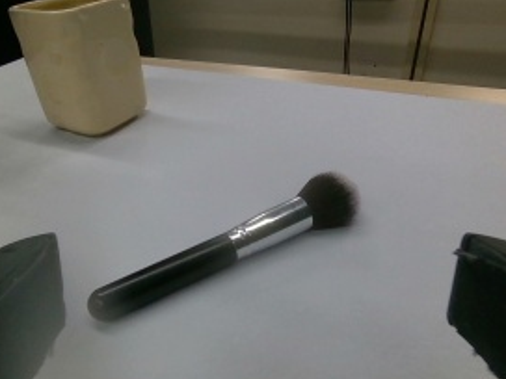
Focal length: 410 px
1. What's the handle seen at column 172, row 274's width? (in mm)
The handle seen at column 172, row 274 is roughly 16 mm across.
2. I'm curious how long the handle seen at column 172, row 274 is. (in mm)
In the real world, the longest dimension of the handle seen at column 172, row 274 is about 80 mm.
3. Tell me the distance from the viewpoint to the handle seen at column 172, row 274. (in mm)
The z-distance from the camera to the handle seen at column 172, row 274 is 206 mm.
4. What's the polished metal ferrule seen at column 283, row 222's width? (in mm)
The polished metal ferrule seen at column 283, row 222 is approximately 18 mm in width.
